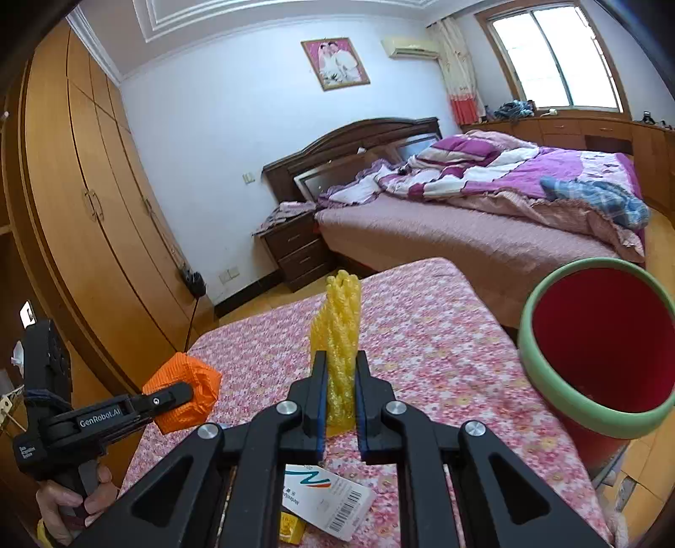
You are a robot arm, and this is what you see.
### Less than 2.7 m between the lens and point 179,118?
yep

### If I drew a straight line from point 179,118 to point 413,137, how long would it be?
2.34 m

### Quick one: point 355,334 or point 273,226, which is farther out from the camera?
point 273,226

